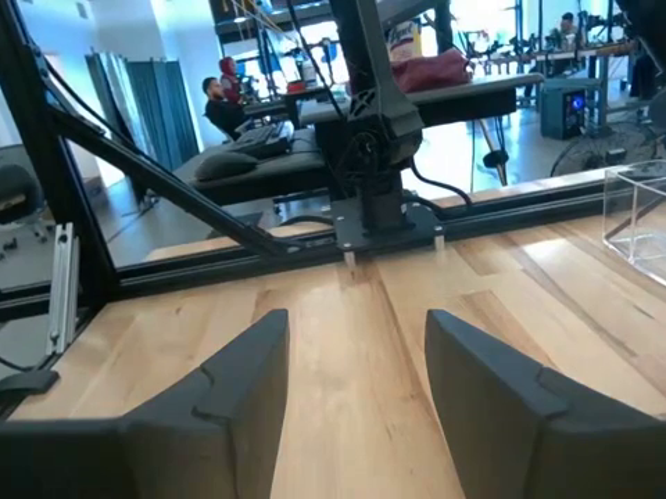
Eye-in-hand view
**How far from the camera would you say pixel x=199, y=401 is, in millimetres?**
About 61 millimetres.

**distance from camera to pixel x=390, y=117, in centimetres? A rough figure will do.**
It's about 48 centimetres away.

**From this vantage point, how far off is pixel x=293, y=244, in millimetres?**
Maybe 561 millimetres.

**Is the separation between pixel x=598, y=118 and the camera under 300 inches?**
yes

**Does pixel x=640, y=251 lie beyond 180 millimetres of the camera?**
yes

